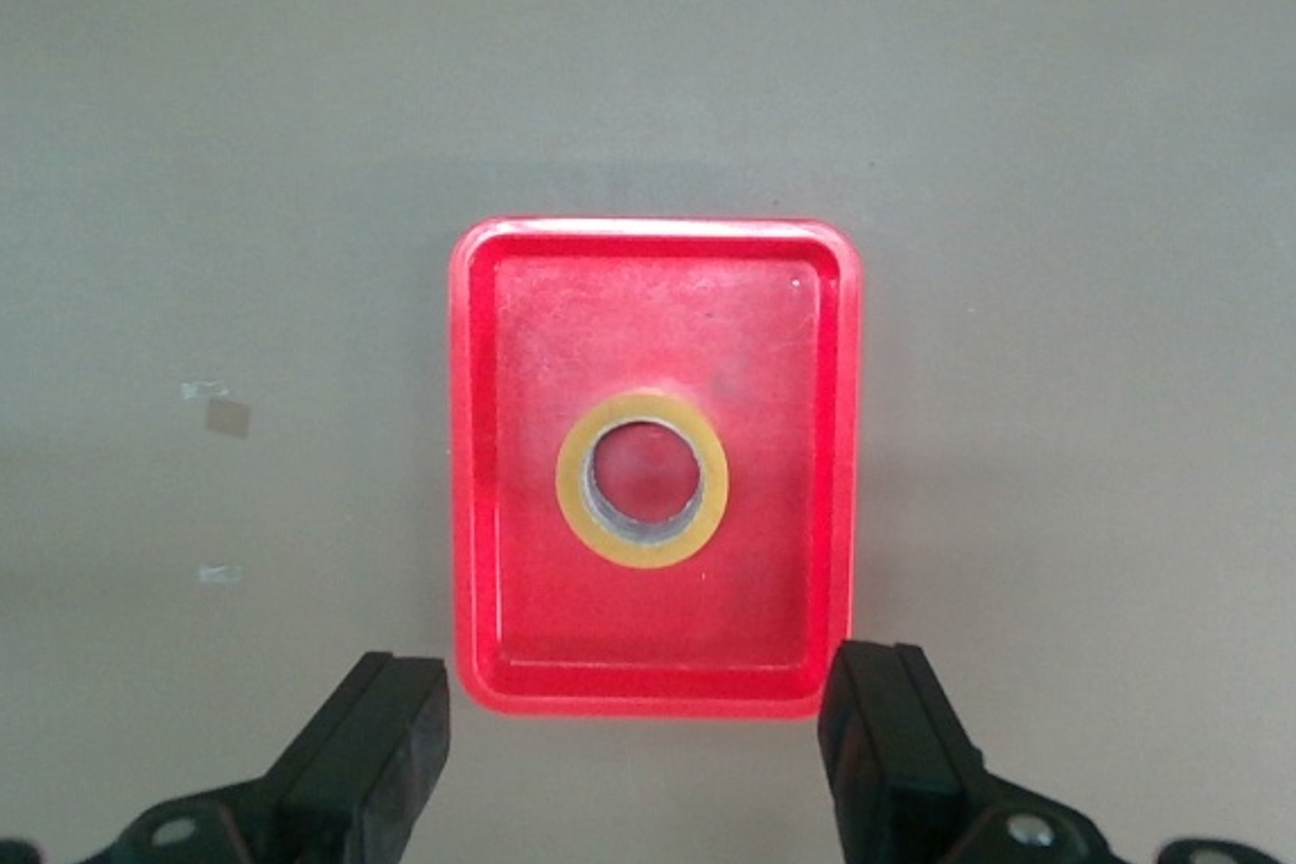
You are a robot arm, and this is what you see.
- If a lid made to fit the red tray at (x=653, y=373) were put over the tape, would it be too small?
(A) yes
(B) no
- (B) no
- Is it false that the tape is bigger than the red tray at (x=653, y=373) in real life?
(A) yes
(B) no
- (A) yes
